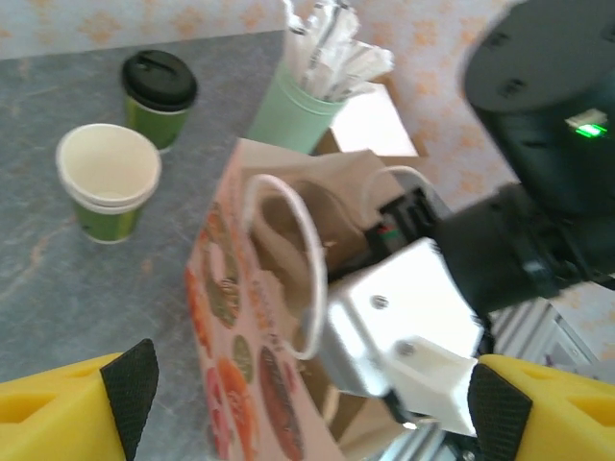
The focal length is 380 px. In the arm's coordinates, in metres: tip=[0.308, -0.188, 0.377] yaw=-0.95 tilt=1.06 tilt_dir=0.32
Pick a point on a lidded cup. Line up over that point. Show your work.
Lidded cup: pixel (159, 85)
Where the gripper would land: (145, 434)
Error right in the picture ≈ -0.067 m (as if seen from straight overhead; perspective puts the point's pixel right of the landing spot)
Error up in the picture ≈ 0.349 m
Picture right, in the arm's axes = (cos(yaw), sin(yaw)) = (cos(-0.95), sin(-0.95)) = (0.582, -0.813)
Picture up, in the arm's axes = (-sin(yaw), cos(yaw)) = (0.813, 0.582)
Move = error right · picture right + error up · picture up = -0.067 · (0.582, -0.813) + 0.349 · (0.813, 0.582) = (0.245, 0.258) m
Target = tip + move = (0.308, -0.188) + (0.245, 0.258) = (0.553, 0.070) m
Distance to move = √(0.245² + 0.258²) = 0.356 m
Lined up before moving (within 0.02 m)? 0.356 ≥ 0.02, so no
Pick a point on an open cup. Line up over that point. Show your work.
Open cup: pixel (108, 179)
Where the gripper would land: (145, 434)
Error right in the picture ≈ -0.097 m
Error up in the picture ≈ 0.256 m
Picture right, in the arm's axes = (cos(yaw), sin(yaw)) = (cos(-0.95), sin(-0.95)) = (0.582, -0.813)
Picture up, in the arm's axes = (-sin(yaw), cos(yaw)) = (0.813, 0.582)
Move = error right · picture right + error up · picture up = -0.097 · (0.582, -0.813) + 0.256 · (0.813, 0.582) = (0.152, 0.228) m
Target = tip + move = (0.308, -0.188) + (0.152, 0.228) = (0.460, 0.040) m
Distance to move = √(0.152² + 0.228²) = 0.274 m
Lined up before moving (within 0.02 m)? 0.274 ≥ 0.02, so no
